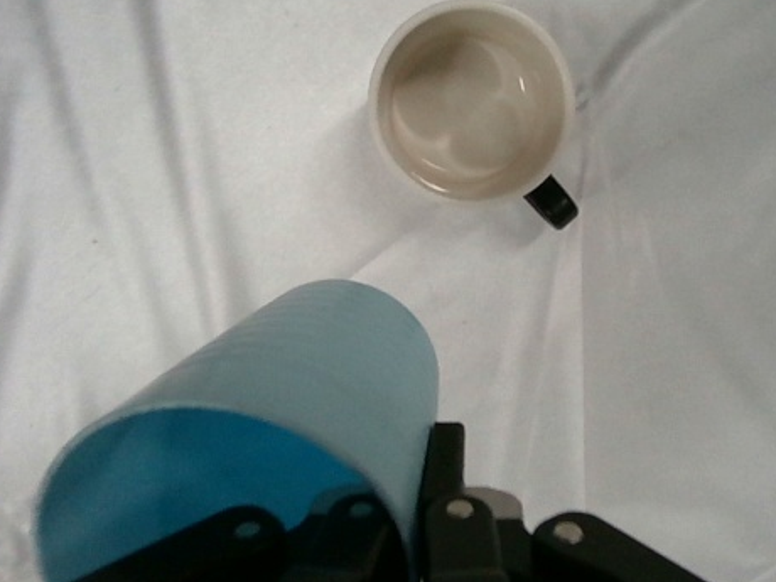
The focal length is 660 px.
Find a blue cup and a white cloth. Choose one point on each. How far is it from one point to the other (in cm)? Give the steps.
Blue cup: at (311, 400), depth ≈ 11.7 cm
White cloth: at (744, 366), depth ≈ 41.4 cm
Difference across the image ≈ 21.2 cm
Depth difference = 41.4 - 11.7 = 29.7 cm
Total distance = sqrt(difference across the image^2 + depth difference^2) = sqrt(21.2^2 + 29.7^2) = 36.5 cm
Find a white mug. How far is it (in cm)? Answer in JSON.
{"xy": [471, 90], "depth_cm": 37.3}
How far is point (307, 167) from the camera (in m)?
0.382
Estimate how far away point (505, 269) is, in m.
0.398
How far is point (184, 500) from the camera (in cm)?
15.9
